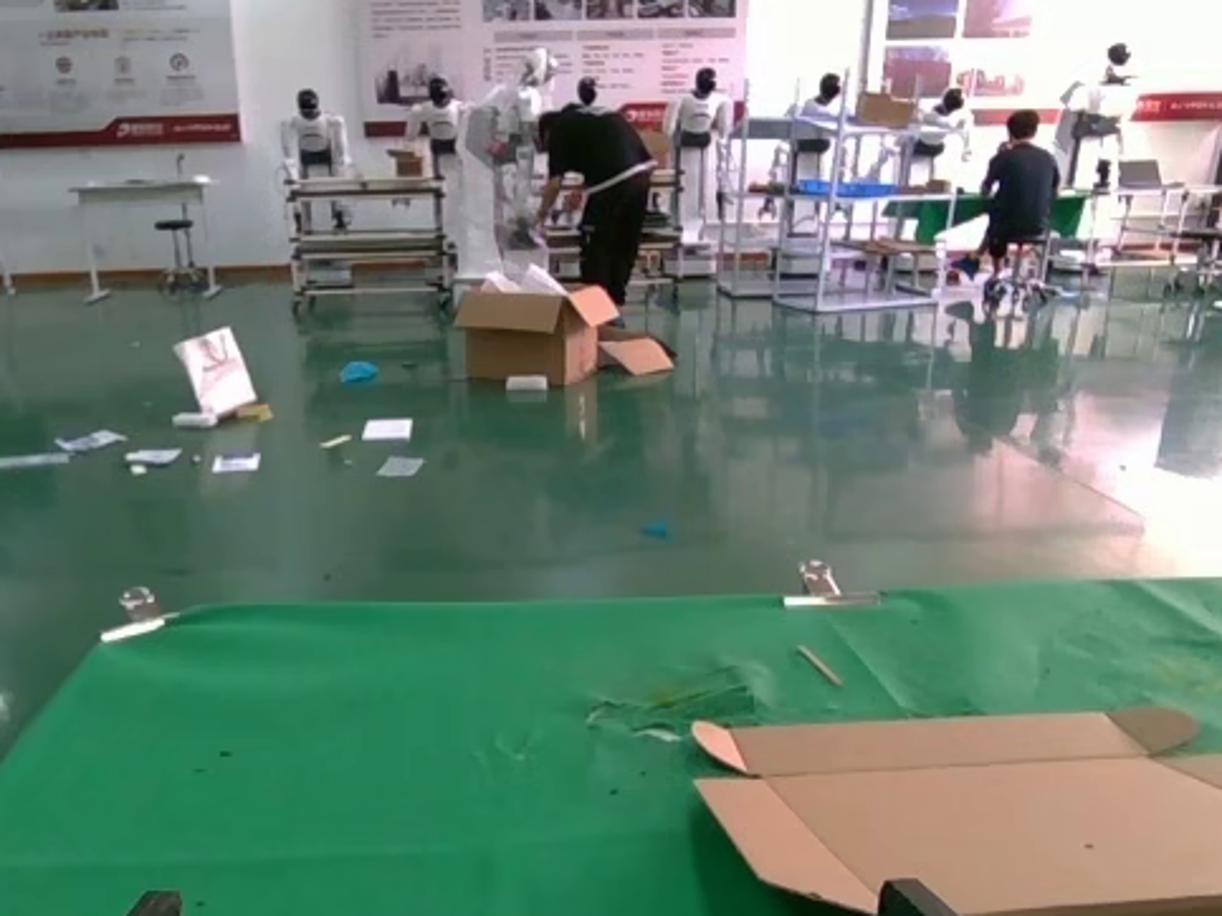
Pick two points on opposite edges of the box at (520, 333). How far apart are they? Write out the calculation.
Physical size ≈ 57.2 cm
Opposite edges: (466, 332), (598, 335)
Apparent size = √((598 − 466)² + (335 − 332)²) = 132 px
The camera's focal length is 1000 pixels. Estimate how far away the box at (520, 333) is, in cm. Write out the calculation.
Depth = focal length × physical size / apparent size = 1000 × 57.2 / 132 = 433.3 cm
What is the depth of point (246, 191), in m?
5.860
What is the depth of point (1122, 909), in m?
0.424
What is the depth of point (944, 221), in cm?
513.8
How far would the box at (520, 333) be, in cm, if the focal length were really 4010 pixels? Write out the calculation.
Depth = focal length × physical size / apparent size = 4010 × 57.2 / 132 = 1737.7 cm
